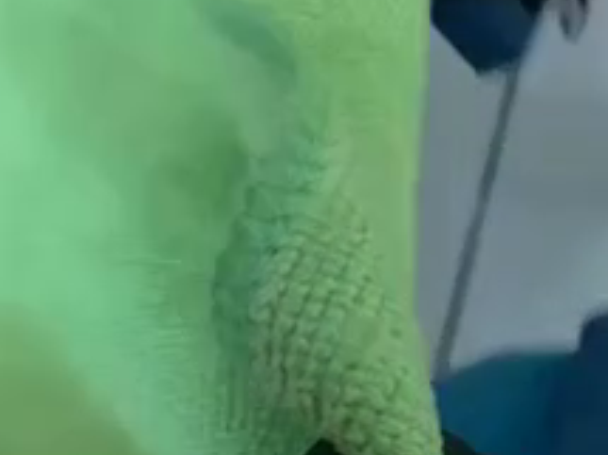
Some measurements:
> Work out which of the spot at (518, 391) and the spot at (501, 244) is closer to the camera. Tell me briefly.
Closer: the spot at (518, 391)
